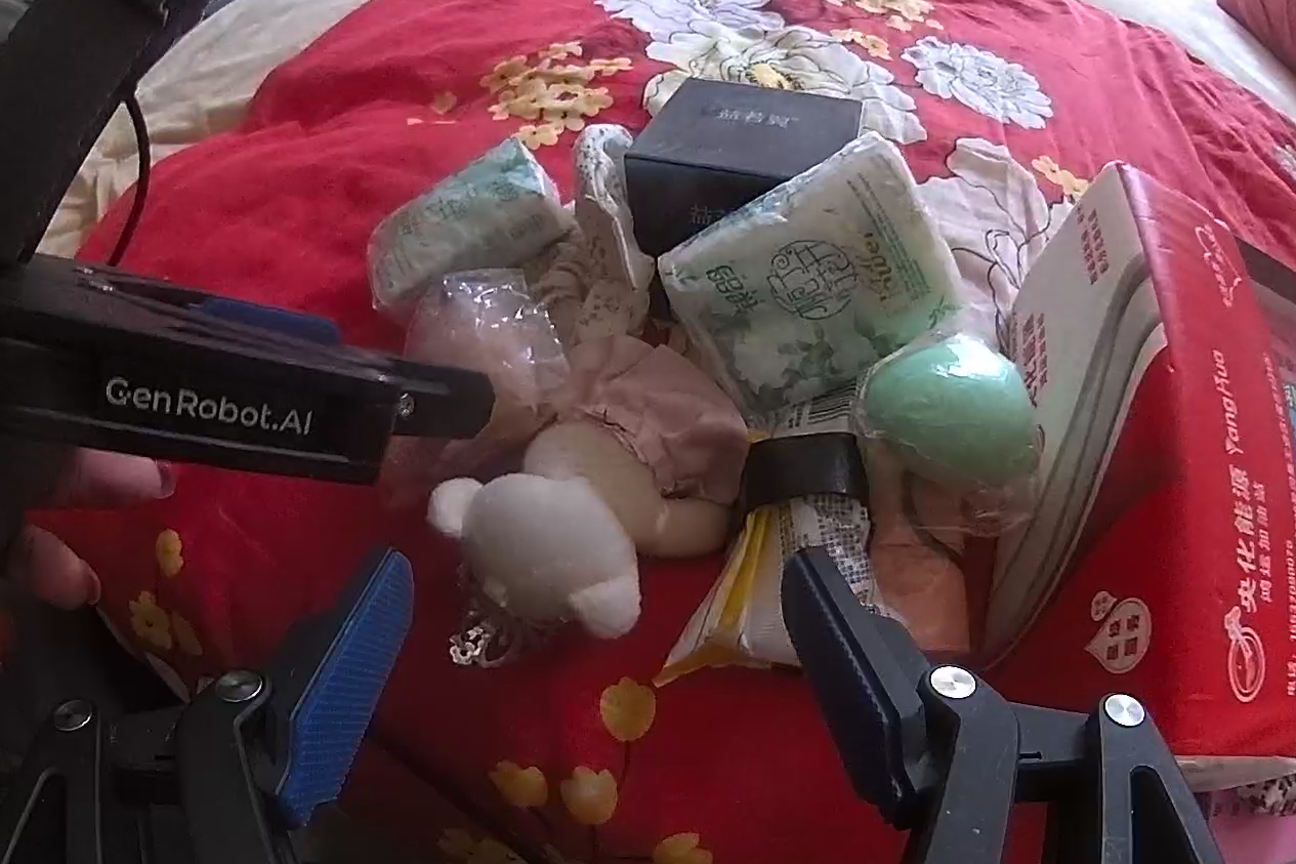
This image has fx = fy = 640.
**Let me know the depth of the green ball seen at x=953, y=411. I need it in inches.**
~5.6 in

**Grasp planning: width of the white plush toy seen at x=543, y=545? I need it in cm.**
~4.4 cm

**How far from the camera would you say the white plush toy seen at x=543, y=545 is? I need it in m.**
~0.151 m

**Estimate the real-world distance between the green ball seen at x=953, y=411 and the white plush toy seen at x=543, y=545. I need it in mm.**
~108 mm

